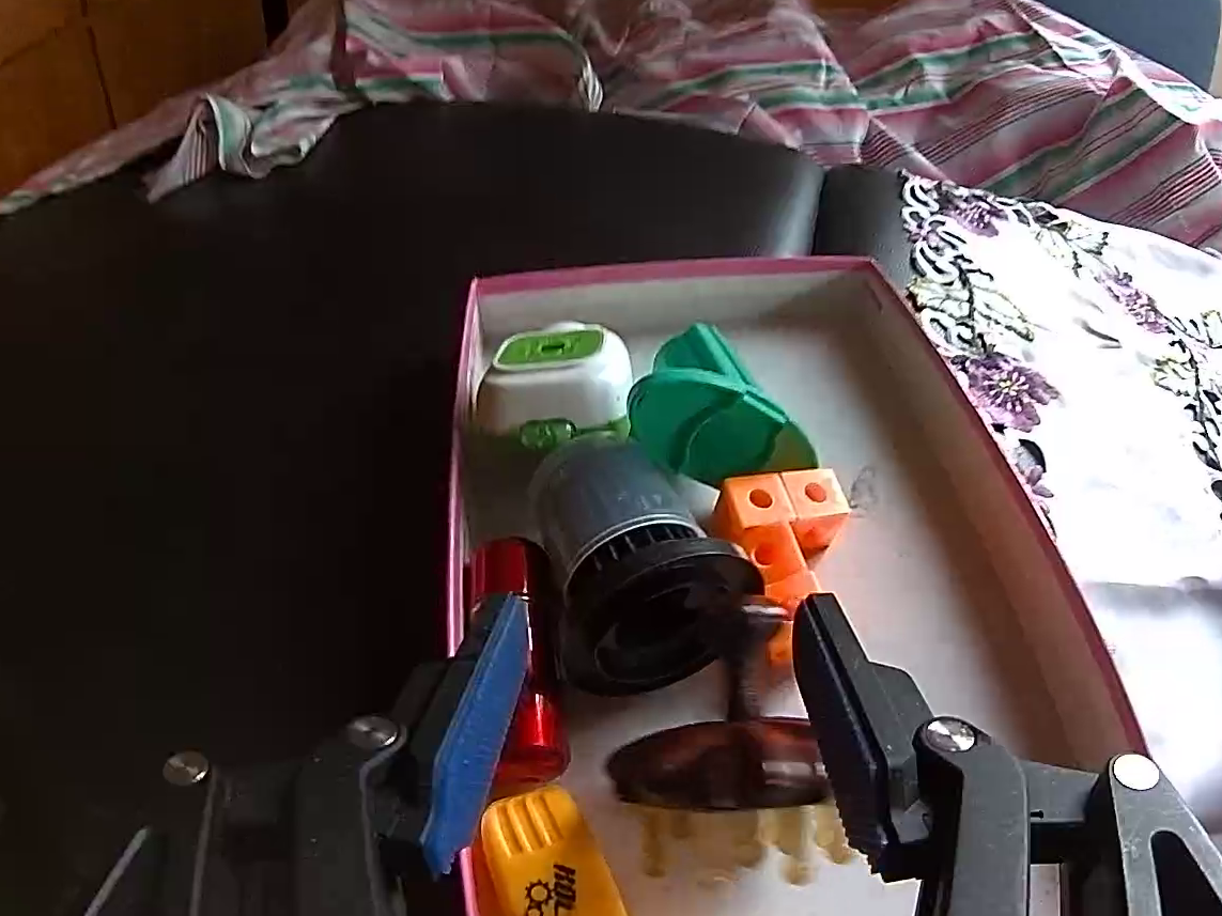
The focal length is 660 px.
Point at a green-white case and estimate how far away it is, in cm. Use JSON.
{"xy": [553, 381], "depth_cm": 20.1}
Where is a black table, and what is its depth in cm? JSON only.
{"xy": [182, 381], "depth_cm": 27.3}
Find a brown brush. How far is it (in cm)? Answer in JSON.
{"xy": [726, 765], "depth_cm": 12.5}
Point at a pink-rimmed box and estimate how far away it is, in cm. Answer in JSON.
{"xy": [948, 469], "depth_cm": 24.5}
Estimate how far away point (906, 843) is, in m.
0.063
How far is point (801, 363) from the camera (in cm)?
28.5
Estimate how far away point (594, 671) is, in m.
0.170
